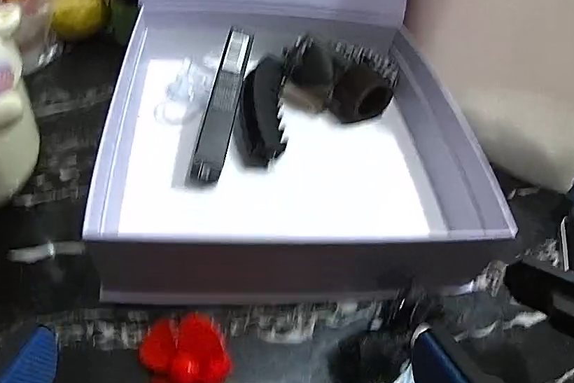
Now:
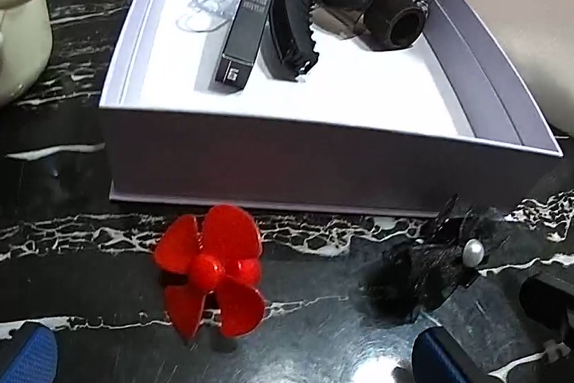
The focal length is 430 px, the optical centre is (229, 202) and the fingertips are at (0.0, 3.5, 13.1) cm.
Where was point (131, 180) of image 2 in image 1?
[118, 284]
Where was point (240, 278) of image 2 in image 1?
[210, 378]
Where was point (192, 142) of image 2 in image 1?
[166, 259]
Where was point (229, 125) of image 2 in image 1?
[200, 246]
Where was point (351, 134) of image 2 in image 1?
[310, 247]
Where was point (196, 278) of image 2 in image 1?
[174, 377]
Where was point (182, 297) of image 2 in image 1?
out of view
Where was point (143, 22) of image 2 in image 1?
[120, 130]
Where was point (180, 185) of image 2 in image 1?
[161, 287]
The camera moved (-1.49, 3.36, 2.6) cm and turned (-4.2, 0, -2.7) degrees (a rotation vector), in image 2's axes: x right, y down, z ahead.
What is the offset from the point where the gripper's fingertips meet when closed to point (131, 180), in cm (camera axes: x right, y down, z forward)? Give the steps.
Match in image 1: (118, 284)
Lens distortion: small
Without the rotation = (118, 284) rotated by (4.2, 0, 2.7) degrees = (116, 247)
Shift in y = 247 - 180 = 67 px
Pixels from centre = 247 - 202 = 45 px
Depth = (focal length * move down - pixels from centre * move ahead) / shift = (430 * 3.36 - 45 * 2.6) / 67 = (1444.8 - 117) / 67 = 1327.8 / 67 = 19.8 cm
Right of the camera = (x - centre x) * depth / focal length = (131 - 229) * 19.8 / 430 = -4.5 cm
Down from the camera = (y - centre y) * depth / focal length = (180 - 202) * 19.8 / 430 = -1.0 cm
From the fingertips = (right, down, depth) - fingertips = (-4.5, -1.0, 19.8) - (0.0, 3.5, 13.1) = (-4.5, -4.5, 6.7) cm
If I closed now, would that point be between the fingertips? no
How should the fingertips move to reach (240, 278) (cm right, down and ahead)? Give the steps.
Match in image 1: (210, 378)
Lens distortion: too large to triangulate
Depth: about 15.3 cm
Right of the camera = (x - centre x) * depth / focal length = (240 - 229) * 15.3 / 430 = 0.4 cm
Down from the camera = (y - centre y) * depth / focal length = (278 - 202) * 15.3 / 430 = 2.7 cm
From the fingertips = (right, down, depth) - fingertips = (0.4, 2.7, 15.3) - (0.0, 3.5, 13.1) = (0.4, -0.8, 2.2) cm
If I closed now, would that point be between the fingertips? no
